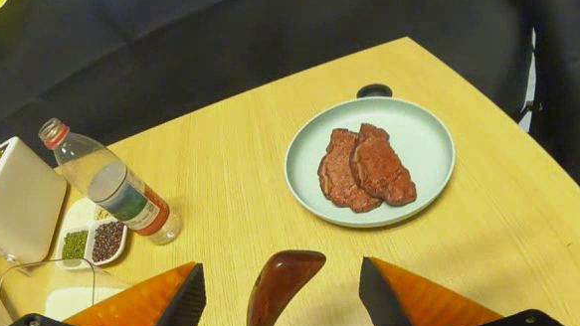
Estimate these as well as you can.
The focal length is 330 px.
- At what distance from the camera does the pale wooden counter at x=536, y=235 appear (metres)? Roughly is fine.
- 0.24 metres
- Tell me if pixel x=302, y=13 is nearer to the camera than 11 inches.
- no
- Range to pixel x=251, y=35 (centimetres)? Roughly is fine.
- 61 centimetres
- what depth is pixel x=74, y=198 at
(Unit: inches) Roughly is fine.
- 21 inches
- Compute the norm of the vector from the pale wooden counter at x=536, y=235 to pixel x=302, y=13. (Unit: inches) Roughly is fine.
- 23 inches
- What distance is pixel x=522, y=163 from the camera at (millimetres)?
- 291 millimetres
